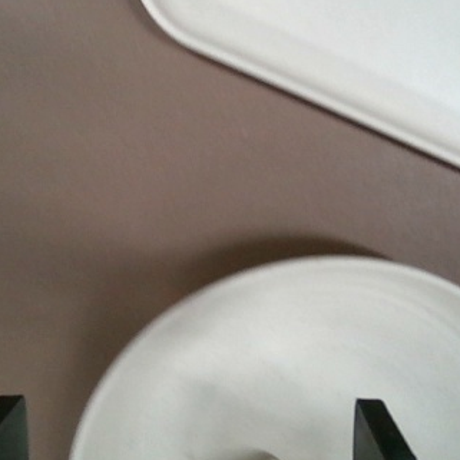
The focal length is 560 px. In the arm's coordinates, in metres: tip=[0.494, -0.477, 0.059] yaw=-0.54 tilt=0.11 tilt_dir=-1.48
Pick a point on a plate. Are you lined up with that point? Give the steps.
Plate: at (251, 373)
Where the gripper would land: (189, 353)
Gap right in the picture ≈ 0.025 m
Gap up in the picture ≈ -0.012 m
Picture right, in the arm's axes = (cos(yaw), sin(yaw)) = (cos(-0.54), sin(-0.54)) = (0.858, -0.514)
Picture up, in the arm's axes = (-sin(yaw), cos(yaw)) = (0.514, 0.858)
Move = gap right × picture right + gap up × picture up = 0.025 × (0.858, -0.514) + (-0.012) × (0.514, 0.858) = (0.015, -0.023) m
Target = tip + move = (0.494, -0.477) + (0.015, -0.023) = (0.509, -0.500) m
Distance to move = √(0.015² + (-0.023)²) = 0.027 m
Lined up (within 0.02 m)? 0.027 ≥ 0.02, so no
